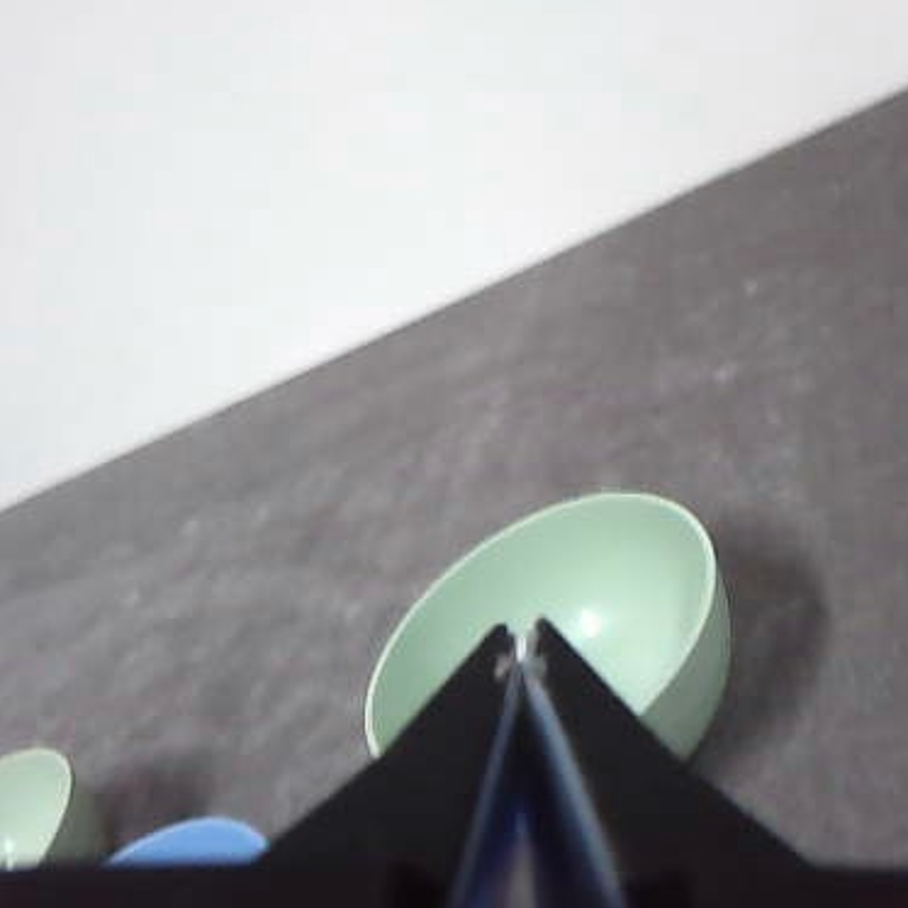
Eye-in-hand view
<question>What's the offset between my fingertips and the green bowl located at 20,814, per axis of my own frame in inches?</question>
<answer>8.9 inches left; 10.4 inches down; 11.3 inches forward</answer>
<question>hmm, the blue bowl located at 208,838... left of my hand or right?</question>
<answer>left</answer>
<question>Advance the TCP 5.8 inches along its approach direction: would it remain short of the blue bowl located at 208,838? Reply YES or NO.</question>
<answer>YES</answer>
